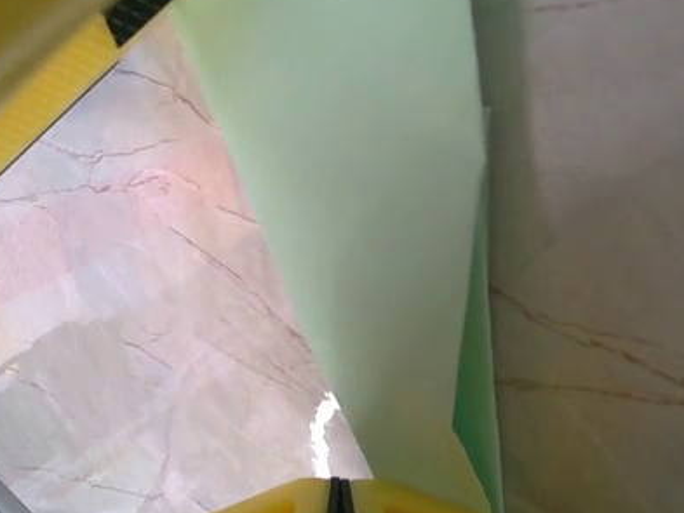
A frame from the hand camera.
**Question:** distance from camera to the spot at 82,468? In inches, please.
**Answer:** around 8.0 in

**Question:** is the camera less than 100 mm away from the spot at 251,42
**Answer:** yes

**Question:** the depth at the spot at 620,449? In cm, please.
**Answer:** around 6.7 cm

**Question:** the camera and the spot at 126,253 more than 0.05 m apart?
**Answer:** yes

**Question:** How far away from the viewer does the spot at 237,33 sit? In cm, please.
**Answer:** around 7.7 cm

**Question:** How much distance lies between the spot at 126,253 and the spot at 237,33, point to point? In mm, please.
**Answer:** around 59 mm

